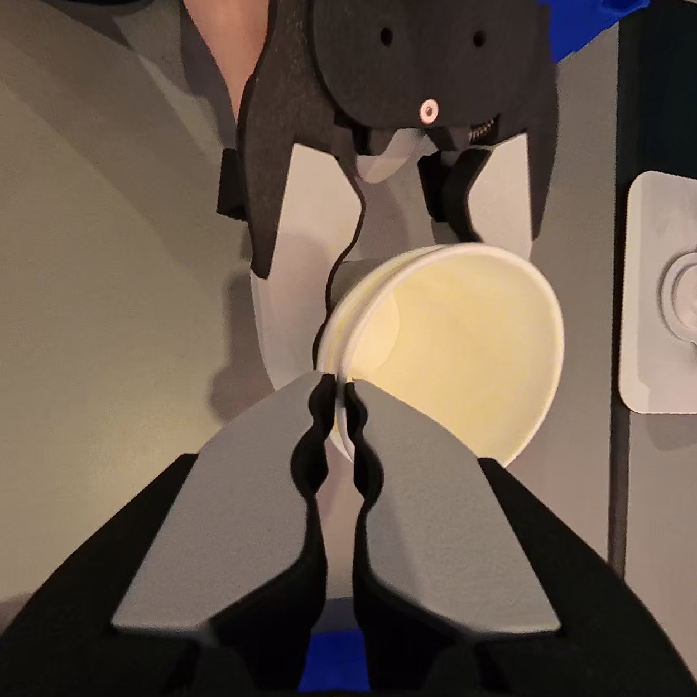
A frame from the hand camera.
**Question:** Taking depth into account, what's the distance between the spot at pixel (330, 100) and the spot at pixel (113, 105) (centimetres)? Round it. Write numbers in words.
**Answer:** Twenty-five centimetres

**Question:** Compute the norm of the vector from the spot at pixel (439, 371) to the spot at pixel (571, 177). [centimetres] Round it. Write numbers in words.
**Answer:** Thirty-three centimetres

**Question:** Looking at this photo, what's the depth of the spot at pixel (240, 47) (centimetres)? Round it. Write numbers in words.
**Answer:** Sixteen centimetres

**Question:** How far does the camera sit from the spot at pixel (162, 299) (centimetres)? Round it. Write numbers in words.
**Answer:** Thirty-two centimetres

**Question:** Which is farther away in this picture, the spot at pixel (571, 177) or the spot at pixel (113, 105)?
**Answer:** The spot at pixel (571, 177)

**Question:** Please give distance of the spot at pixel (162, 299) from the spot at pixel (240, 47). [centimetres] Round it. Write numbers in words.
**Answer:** Nineteen centimetres

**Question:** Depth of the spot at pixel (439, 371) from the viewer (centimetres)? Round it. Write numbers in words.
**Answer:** Nineteen centimetres

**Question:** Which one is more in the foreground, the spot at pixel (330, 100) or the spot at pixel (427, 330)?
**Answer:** The spot at pixel (330, 100)

